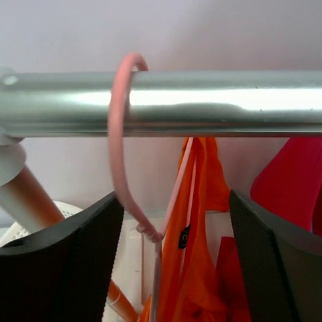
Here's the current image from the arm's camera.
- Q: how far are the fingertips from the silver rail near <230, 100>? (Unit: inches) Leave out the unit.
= 3.4
